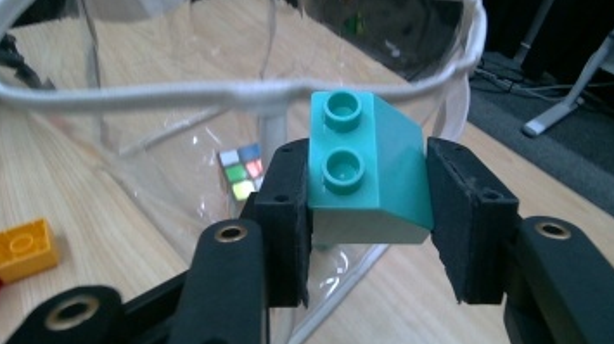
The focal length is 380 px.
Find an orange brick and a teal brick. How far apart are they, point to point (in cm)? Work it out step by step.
Orange brick: at (25, 249), depth ≈ 26.1 cm
Teal brick: at (365, 172), depth ≈ 8.6 cm
Offset across the image ≈ 23.5 cm
Depth offset = 26.1 − 8.6 = 17.5 cm
Distance = √(offset across the image² + depth offset²) = √(23.5² + 17.5²) = 29.3 cm
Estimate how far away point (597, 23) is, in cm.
170.4
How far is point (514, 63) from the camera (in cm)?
205.0
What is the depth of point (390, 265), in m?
0.319
